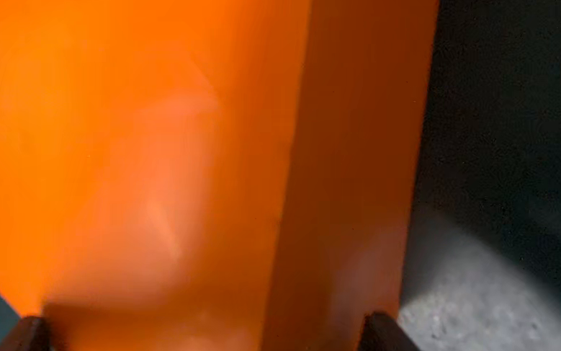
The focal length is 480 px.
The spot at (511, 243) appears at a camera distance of 5.0 in.
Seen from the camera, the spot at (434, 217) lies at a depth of 5.3 in.
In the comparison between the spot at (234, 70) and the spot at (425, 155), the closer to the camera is the spot at (234, 70).
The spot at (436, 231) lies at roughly 5.3 in from the camera.
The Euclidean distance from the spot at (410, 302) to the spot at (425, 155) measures 1.5 in.
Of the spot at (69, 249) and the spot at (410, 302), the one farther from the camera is the spot at (410, 302).
